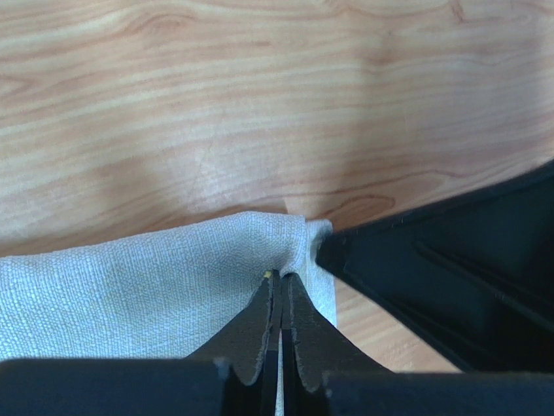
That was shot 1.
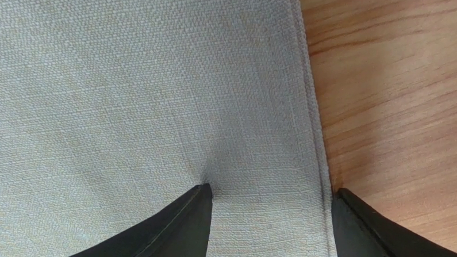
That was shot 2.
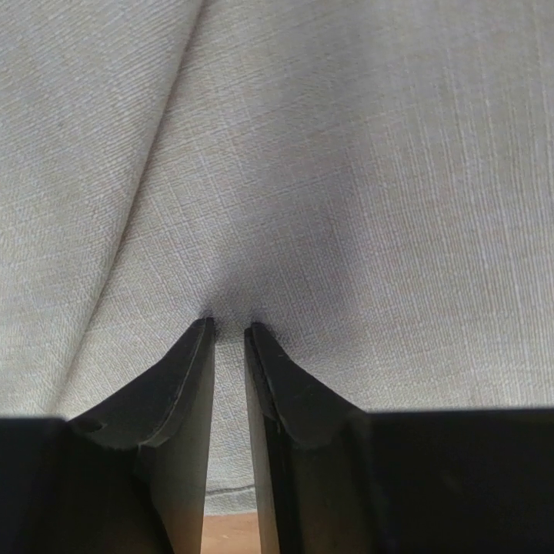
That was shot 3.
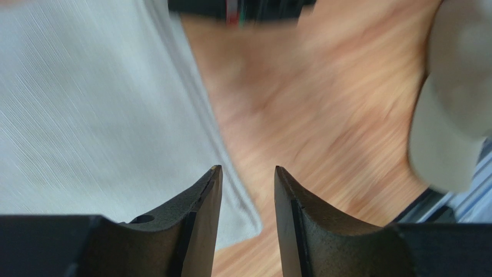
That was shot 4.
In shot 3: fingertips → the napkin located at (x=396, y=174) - 0.06 m
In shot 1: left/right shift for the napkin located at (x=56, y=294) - left: 0.06 m
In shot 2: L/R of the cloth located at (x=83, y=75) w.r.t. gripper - left
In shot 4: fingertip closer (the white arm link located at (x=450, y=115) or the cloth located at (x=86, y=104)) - the cloth
